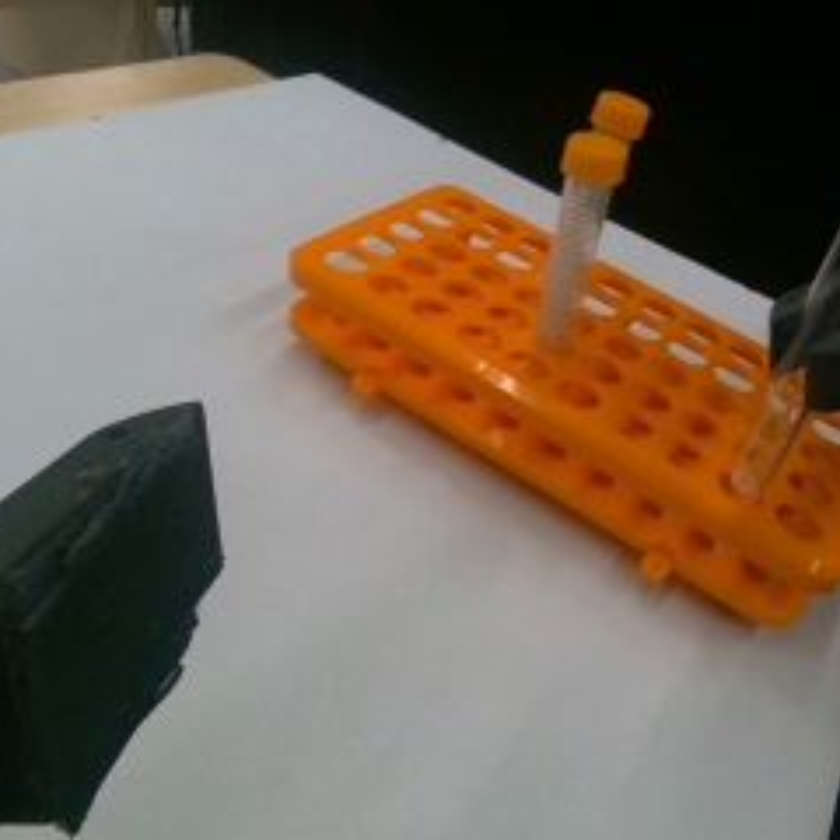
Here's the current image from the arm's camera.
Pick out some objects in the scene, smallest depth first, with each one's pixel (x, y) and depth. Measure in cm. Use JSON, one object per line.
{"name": "tube with orange cap", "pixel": [593, 162], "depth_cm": 25.2}
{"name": "tube with orange cap", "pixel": [621, 117], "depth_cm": 29.2}

